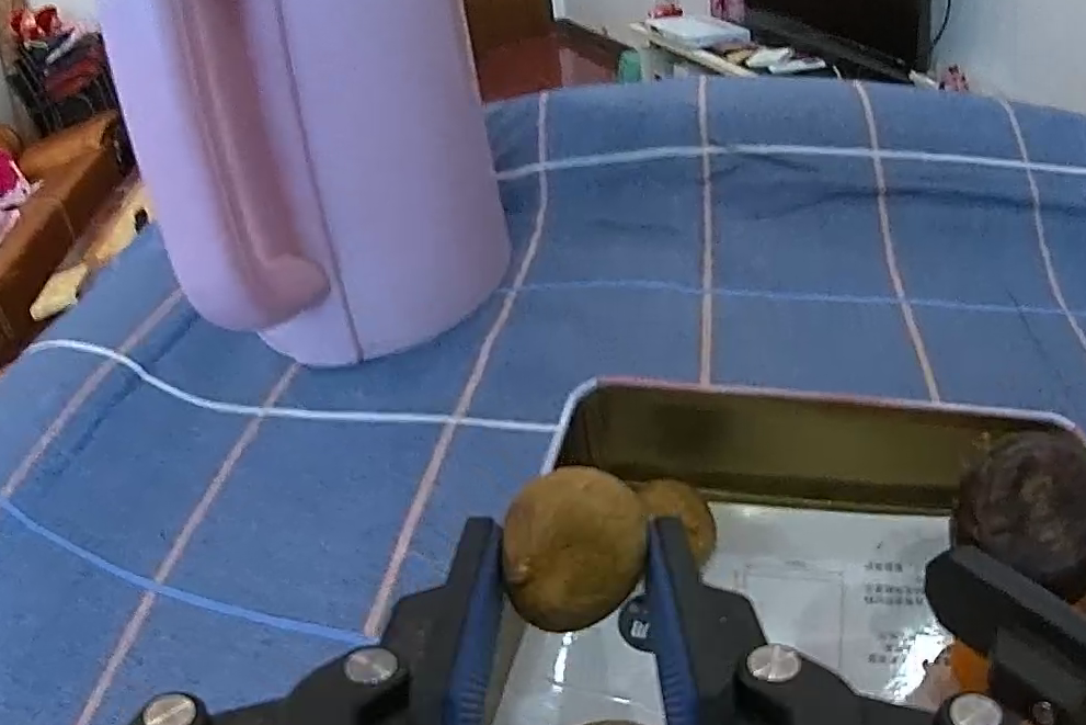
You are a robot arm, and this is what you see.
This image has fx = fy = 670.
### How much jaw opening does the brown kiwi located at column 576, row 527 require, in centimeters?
2.3

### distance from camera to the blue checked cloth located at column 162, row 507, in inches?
8.5

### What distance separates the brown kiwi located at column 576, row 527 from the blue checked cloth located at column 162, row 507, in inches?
7.6

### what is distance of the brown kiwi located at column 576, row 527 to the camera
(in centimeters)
10.7

